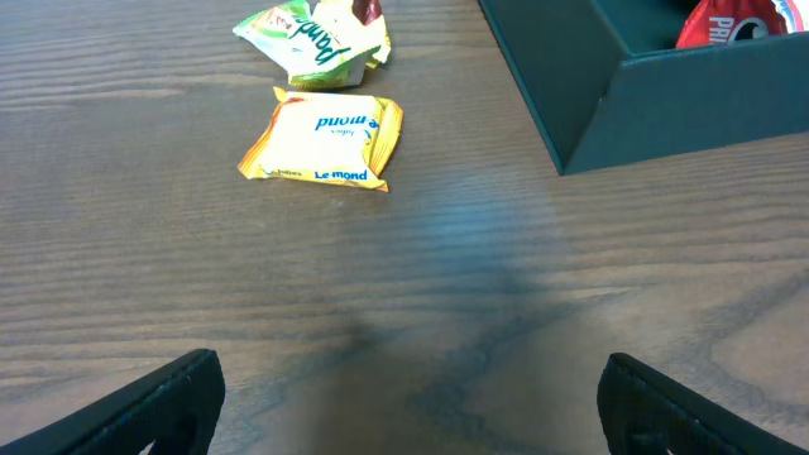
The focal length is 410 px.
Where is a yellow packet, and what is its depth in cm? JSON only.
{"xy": [326, 140], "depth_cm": 21.7}
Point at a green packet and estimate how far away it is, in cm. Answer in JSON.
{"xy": [321, 51], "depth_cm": 23.6}
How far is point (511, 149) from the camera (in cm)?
24.1
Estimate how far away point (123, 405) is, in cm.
6.6
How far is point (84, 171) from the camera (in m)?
0.243
